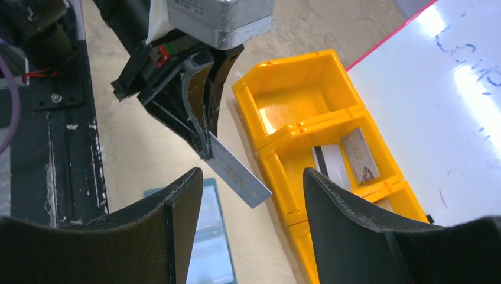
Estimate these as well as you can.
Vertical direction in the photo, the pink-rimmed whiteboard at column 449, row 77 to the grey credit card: down.
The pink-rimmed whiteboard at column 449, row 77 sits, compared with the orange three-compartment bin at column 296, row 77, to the right in the photo.
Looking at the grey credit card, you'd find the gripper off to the right in this shot.
